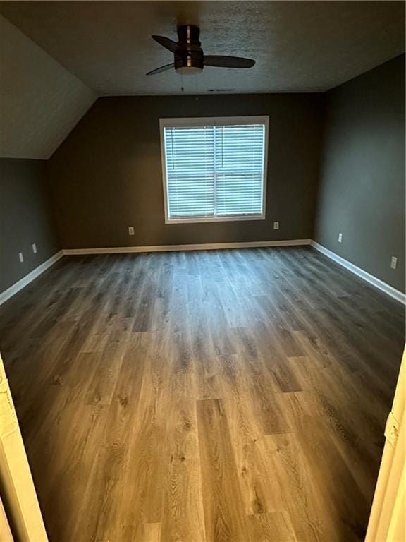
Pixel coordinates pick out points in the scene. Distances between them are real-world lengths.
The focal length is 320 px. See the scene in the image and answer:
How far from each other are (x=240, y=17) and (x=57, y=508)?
315 centimetres

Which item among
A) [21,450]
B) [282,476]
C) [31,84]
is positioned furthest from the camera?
[31,84]

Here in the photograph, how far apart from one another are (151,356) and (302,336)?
50.5 inches

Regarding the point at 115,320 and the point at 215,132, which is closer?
the point at 115,320

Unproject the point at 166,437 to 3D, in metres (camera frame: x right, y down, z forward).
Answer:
(-0.20, 0.91, 1.74)

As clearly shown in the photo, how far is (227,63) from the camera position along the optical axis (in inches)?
99.3

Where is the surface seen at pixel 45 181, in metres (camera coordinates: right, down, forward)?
(-2.39, -1.36, 4.85)

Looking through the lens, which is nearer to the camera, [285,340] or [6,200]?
[285,340]

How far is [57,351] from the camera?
2594mm

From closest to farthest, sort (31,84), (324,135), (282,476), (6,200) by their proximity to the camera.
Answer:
(282,476)
(31,84)
(6,200)
(324,135)

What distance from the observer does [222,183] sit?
5254 mm

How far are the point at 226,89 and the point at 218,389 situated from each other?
4.16m

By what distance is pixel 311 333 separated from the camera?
277 cm

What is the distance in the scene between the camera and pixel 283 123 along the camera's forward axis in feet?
16.5

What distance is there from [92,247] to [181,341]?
3.31 m

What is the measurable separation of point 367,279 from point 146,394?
3115mm

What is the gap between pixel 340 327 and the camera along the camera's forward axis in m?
2.87

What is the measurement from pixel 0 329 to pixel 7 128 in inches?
80.1

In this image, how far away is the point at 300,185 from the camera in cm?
531

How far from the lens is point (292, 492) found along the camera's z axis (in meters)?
1.43

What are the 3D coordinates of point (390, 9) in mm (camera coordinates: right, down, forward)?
(1296, -1809, 2211)

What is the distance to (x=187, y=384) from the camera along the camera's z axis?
85.2 inches

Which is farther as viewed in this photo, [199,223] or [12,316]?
[199,223]
